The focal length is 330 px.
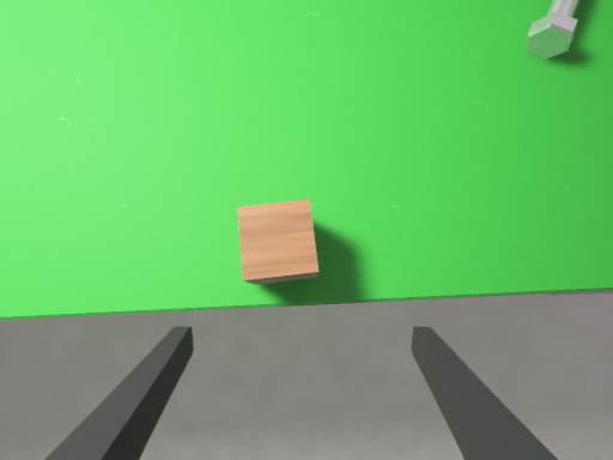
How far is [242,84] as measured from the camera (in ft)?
0.75

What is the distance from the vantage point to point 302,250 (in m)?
0.16

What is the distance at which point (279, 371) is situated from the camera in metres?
0.90

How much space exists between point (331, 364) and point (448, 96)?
818 millimetres

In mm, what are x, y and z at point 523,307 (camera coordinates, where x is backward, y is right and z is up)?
(-936, 621, -221)

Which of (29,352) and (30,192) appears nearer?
(30,192)

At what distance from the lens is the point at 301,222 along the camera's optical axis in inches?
6.60

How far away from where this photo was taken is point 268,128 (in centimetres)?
22.0

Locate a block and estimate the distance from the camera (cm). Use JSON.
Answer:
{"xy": [277, 242], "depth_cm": 16.5}

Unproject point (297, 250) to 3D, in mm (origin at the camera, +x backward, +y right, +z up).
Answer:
(-164, -5, -11)

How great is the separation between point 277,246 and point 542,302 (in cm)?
105.8

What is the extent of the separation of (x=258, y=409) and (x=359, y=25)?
0.91 metres

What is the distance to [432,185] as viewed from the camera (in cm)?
21.2

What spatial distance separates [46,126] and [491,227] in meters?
0.30

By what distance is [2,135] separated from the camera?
0.716 feet

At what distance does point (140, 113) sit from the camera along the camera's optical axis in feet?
0.73

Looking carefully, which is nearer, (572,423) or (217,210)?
(217,210)

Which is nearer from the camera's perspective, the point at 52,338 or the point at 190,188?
the point at 190,188
